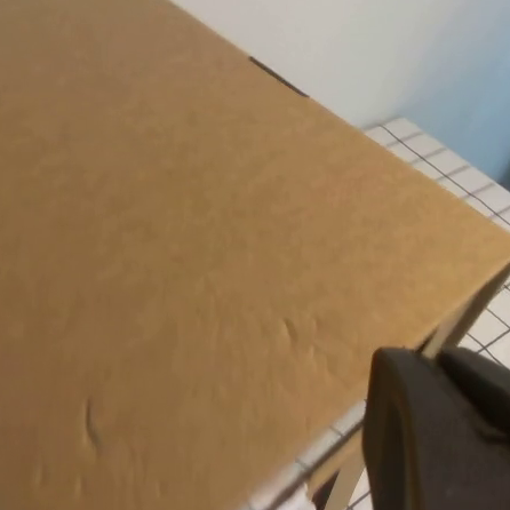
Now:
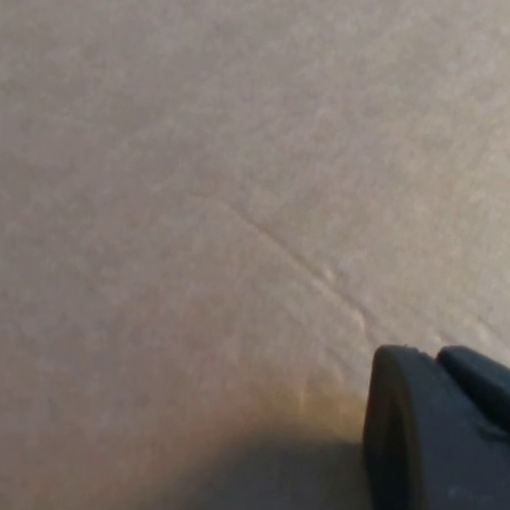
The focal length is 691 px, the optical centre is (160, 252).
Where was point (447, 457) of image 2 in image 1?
on the gripper
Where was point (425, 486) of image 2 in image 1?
on the gripper
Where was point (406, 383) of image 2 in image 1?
on the gripper
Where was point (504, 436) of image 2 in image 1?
on the gripper
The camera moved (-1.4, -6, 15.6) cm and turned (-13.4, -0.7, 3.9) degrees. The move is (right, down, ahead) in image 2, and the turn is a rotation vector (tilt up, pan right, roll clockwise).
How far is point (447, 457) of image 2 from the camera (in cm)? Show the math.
Match in image 1: it moves with the camera, so can't triangulate
Depth by eye ≈ 8.3 cm
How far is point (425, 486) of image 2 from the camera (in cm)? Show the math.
Match in image 1: it moves with the camera, so can't triangulate
Depth by eye ≈ 7.7 cm
